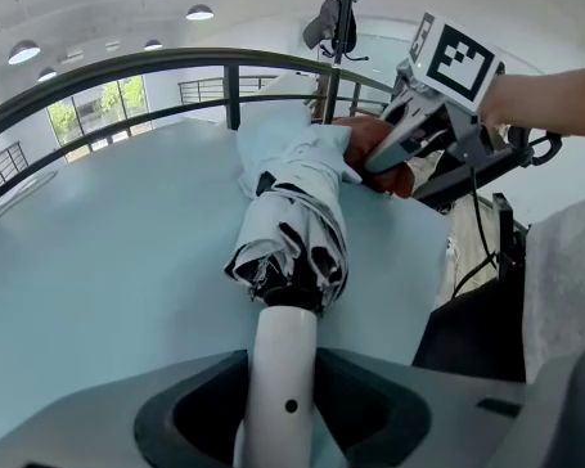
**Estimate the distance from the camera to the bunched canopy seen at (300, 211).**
10.9 cm

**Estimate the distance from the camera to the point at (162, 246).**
15.7 cm

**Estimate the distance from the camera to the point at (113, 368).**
7.6 cm

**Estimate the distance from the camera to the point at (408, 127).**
17.8 cm

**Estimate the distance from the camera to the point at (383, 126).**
21.8 cm

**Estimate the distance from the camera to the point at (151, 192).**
22.3 cm

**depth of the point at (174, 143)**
38.3 cm

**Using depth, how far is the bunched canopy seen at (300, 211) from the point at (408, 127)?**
16.8 cm

